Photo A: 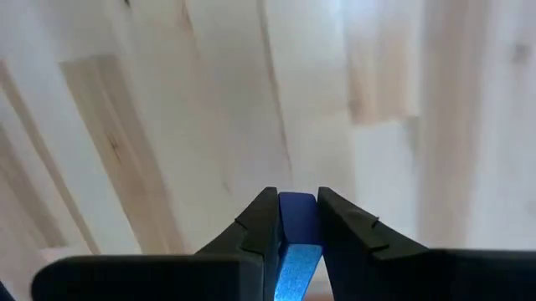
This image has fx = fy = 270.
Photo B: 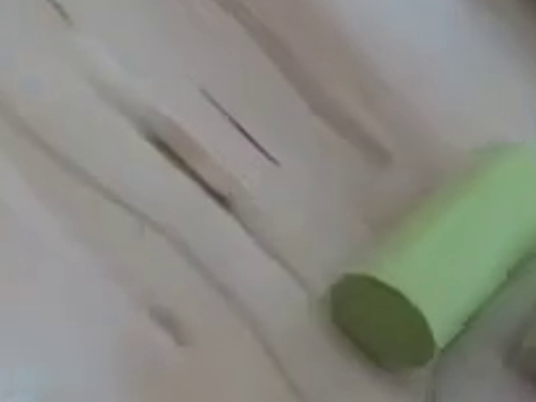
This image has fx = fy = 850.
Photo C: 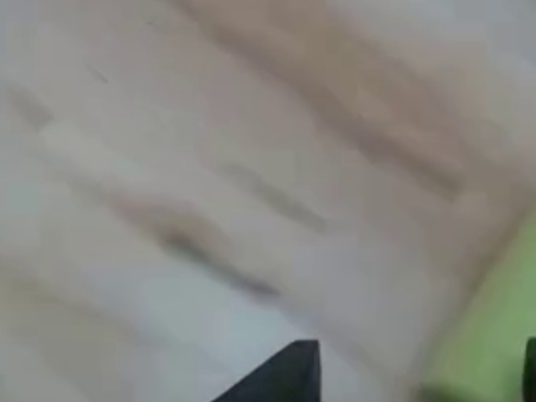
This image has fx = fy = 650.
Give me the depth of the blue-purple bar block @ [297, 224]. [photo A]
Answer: Around 3.5 inches.
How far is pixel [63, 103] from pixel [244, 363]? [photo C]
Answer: Around 2.9 inches.
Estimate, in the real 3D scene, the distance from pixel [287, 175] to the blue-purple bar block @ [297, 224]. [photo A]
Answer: Around 4.1 inches.
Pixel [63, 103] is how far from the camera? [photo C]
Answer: Around 6.3 inches.
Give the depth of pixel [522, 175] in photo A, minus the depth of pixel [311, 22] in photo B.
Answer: -3.1 inches.
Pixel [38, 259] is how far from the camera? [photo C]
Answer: Around 5.7 inches.
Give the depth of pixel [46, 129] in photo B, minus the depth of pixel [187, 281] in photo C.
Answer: 2.8 inches.
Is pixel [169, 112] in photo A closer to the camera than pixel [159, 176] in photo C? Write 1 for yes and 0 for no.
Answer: 0
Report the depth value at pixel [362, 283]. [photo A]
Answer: Around 2.8 inches.
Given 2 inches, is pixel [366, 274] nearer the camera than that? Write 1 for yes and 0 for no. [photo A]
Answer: 0
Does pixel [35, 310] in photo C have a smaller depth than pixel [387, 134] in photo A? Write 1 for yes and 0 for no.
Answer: 1
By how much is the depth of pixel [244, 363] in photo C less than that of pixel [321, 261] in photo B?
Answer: 3.7 inches.
